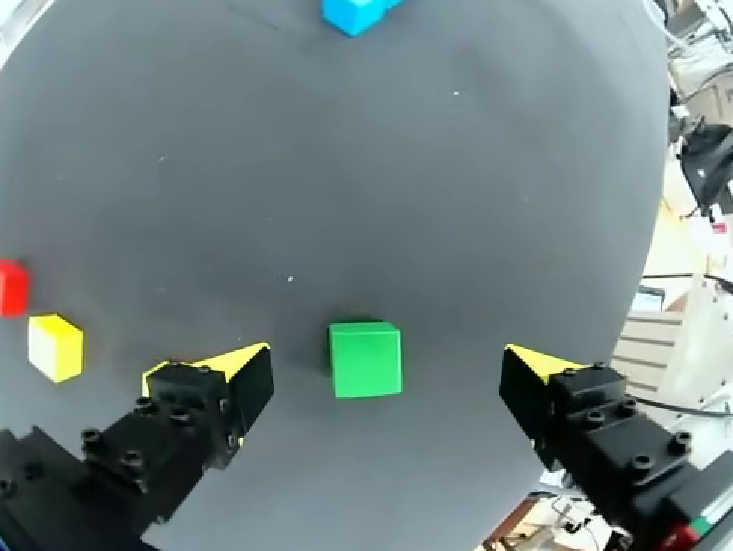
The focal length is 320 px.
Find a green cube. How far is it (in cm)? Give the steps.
Pixel: (365, 347)
Edges: (330, 361), (400, 357)
Span in pixels = √((400 - 330)² + (361 - 357)²) = 70 px
True span ≈ 3.0 cm
Distance from the camera = focal length · true span / span in pixels = 320 · 3.0 / 70 = 13.7 cm
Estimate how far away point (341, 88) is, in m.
0.17
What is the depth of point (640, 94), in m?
0.25
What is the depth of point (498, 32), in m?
0.21
